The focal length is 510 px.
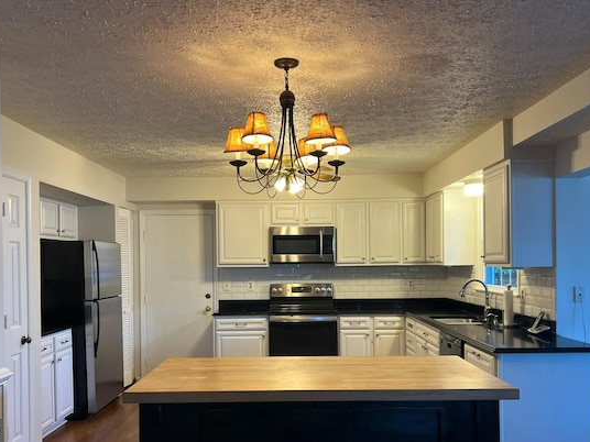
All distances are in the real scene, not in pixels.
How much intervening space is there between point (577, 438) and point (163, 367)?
8.38 feet

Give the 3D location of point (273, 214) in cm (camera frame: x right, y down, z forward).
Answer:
(-24, -7, 569)

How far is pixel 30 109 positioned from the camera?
2992mm

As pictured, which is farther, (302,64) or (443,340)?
(443,340)

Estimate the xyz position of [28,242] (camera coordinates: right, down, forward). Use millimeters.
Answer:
(-1827, 147, 3433)

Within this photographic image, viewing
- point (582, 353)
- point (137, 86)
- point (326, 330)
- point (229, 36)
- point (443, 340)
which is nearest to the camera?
point (229, 36)

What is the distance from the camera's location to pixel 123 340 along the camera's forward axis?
5.50m

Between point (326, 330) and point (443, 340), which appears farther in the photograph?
point (326, 330)

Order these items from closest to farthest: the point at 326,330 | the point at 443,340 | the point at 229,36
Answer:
the point at 229,36
the point at 443,340
the point at 326,330

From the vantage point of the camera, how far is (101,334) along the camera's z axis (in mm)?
4525

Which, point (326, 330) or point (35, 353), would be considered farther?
point (326, 330)

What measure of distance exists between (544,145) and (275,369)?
93.5 inches

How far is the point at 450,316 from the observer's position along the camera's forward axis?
5.04m

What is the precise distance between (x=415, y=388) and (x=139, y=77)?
193cm

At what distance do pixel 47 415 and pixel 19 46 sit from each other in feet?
9.56

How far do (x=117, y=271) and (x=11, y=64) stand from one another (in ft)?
9.68

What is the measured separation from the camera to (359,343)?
5458 millimetres

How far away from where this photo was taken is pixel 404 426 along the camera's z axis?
2.25 metres

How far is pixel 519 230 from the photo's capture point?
3.53 m

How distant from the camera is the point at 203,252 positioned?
599 cm

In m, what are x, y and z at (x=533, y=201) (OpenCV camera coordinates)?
(1.65, -0.13, 3.54)

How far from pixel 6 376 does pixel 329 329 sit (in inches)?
144

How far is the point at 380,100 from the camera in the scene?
9.71ft
